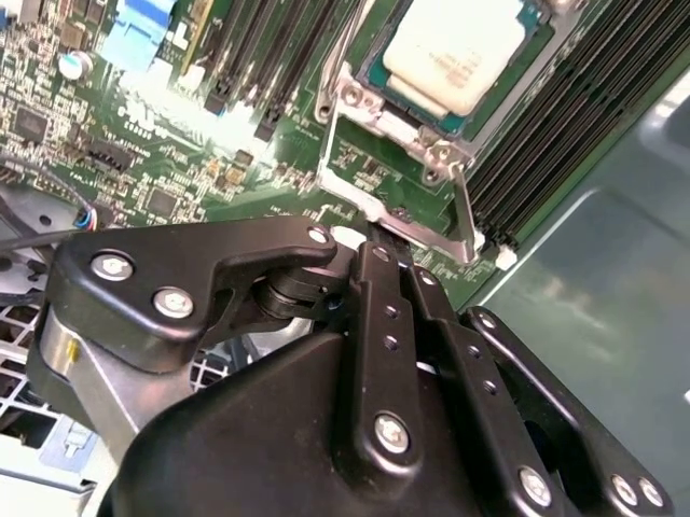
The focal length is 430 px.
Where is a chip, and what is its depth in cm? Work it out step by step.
Position in the image: (29, 124)
Endpoints: (25, 139), (34, 113)
Size in the image = sqrt((34 - 25)^2 + (139 - 113)^2) = 28 px
Real size ≈ 1.2 cm
Depth = focal length * real size / size in the image = 430 * 1.2 / 28 = 18.4 cm
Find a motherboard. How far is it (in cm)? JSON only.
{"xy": [183, 110], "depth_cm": 17.5}
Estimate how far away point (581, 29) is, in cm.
16.4
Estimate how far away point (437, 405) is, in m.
0.084
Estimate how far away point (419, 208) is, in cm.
20.4
